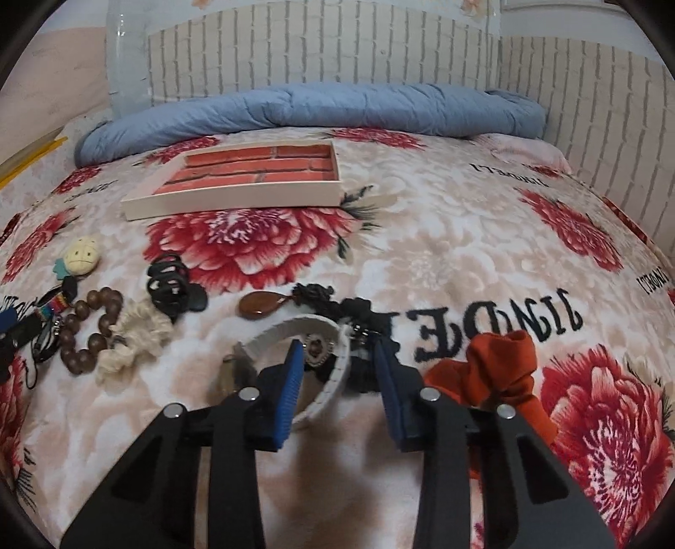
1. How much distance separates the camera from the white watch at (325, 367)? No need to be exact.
~15cm.
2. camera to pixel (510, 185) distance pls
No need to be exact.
~46cm.
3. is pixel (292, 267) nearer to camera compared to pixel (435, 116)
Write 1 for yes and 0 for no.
1
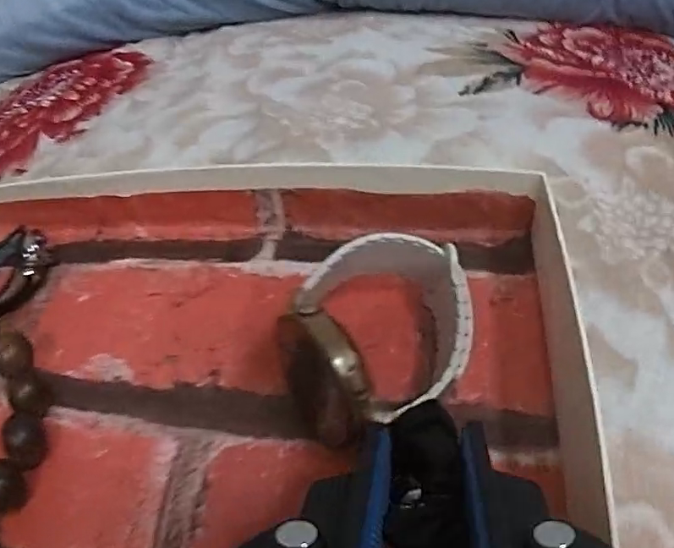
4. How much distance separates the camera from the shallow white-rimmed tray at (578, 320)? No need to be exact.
~14cm.
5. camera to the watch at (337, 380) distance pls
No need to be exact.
~14cm.
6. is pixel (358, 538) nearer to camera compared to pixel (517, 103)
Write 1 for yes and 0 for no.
1
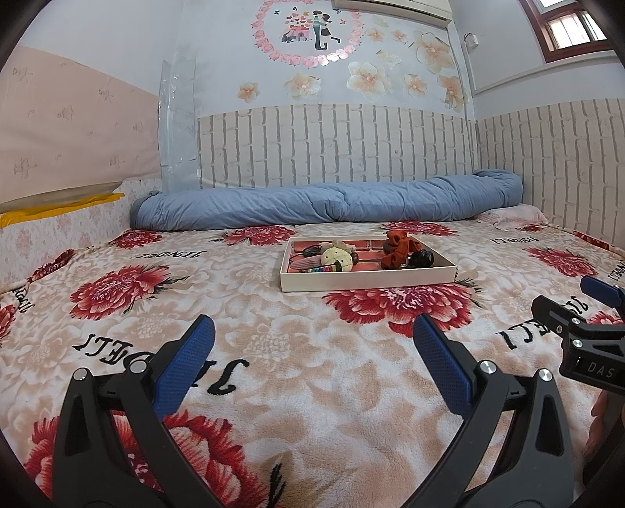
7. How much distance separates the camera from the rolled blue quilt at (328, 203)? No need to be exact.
~95cm.
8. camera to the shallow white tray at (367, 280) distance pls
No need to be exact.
~40cm.
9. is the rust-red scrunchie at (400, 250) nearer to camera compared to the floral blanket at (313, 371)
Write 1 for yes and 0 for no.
0
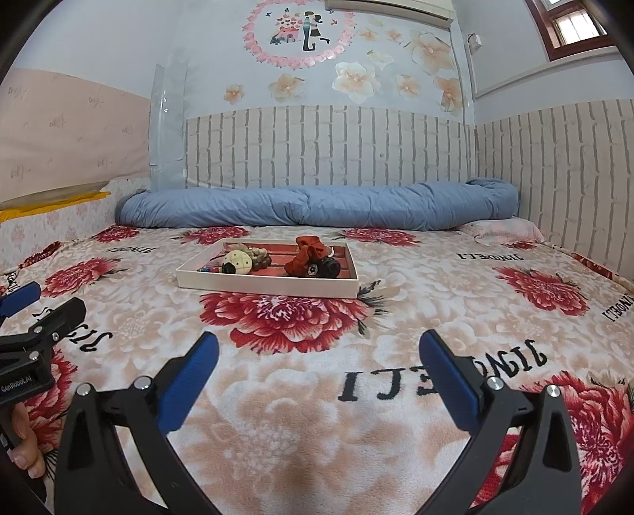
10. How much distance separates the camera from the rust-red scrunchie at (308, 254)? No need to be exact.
~44cm.
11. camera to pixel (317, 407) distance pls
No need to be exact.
~19cm.
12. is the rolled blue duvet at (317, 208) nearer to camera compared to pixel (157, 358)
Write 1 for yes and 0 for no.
0
